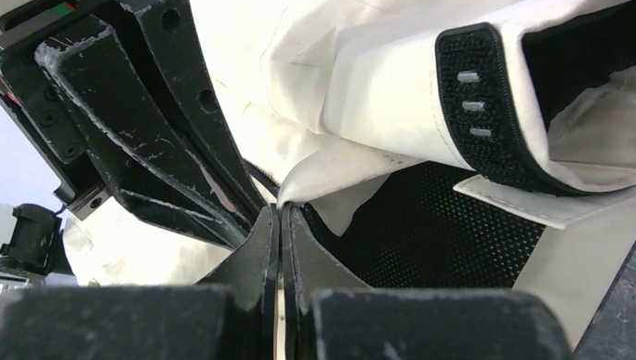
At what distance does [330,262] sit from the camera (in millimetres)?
94

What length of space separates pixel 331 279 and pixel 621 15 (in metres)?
0.15

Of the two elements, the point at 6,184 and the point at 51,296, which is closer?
the point at 51,296

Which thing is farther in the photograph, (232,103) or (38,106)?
(232,103)

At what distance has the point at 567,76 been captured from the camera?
0.528 ft

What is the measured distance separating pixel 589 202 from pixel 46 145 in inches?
8.05

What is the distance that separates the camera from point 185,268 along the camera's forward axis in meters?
0.32

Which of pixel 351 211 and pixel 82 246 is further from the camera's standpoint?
pixel 82 246

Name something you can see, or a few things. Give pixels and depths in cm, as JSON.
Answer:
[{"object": "jacket", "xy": [340, 57], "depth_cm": 22.4}]

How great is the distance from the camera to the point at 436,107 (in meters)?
0.16

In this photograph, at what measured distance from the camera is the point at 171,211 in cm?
18.1

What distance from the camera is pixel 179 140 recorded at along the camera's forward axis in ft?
0.47

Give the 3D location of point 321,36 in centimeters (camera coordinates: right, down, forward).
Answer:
(0.2, -9.5, 26.5)

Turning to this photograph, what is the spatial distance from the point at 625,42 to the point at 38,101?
8.17 inches

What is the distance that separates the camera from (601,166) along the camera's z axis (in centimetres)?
16.2

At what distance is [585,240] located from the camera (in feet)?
0.53

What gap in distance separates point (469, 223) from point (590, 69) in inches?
3.12

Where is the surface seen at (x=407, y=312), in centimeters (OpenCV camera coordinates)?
(0.7, 1.1, 3.4)
